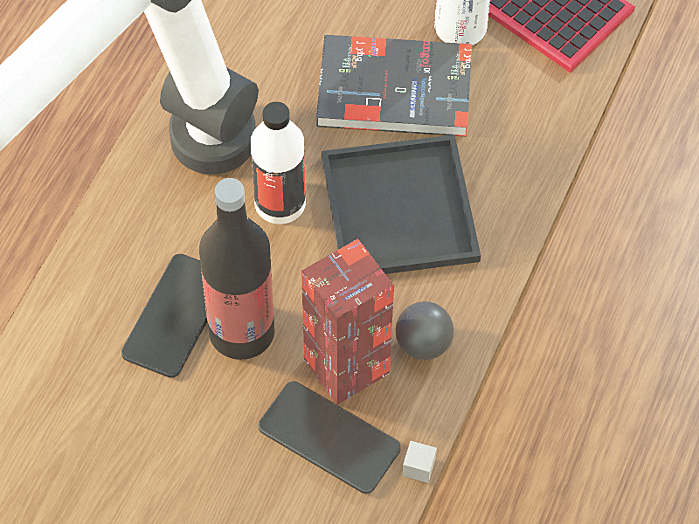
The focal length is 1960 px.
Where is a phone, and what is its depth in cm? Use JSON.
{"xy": [169, 320], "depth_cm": 225.2}
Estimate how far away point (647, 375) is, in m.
2.964
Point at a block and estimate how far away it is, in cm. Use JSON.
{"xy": [419, 461], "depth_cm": 214.0}
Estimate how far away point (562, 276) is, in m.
3.051
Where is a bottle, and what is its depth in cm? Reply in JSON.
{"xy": [237, 278], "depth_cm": 207.5}
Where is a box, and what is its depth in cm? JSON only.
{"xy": [347, 320], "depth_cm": 205.0}
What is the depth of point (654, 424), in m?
2.923
